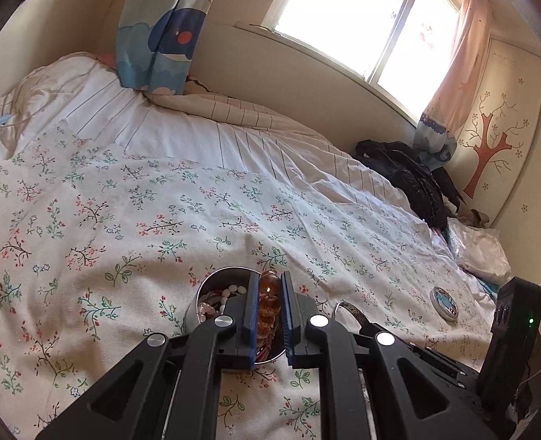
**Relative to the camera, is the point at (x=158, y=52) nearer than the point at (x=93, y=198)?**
Nope

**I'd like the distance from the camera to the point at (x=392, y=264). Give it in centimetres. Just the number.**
38.7

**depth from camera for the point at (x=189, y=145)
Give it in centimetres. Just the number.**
50.2

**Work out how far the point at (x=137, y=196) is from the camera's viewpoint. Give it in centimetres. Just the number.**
28.9

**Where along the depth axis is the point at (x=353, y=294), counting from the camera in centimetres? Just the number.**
28.3

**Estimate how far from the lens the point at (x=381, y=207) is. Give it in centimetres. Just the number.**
65.9

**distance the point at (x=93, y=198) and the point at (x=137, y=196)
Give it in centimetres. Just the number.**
7.4

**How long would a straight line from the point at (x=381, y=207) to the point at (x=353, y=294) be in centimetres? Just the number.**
47.3

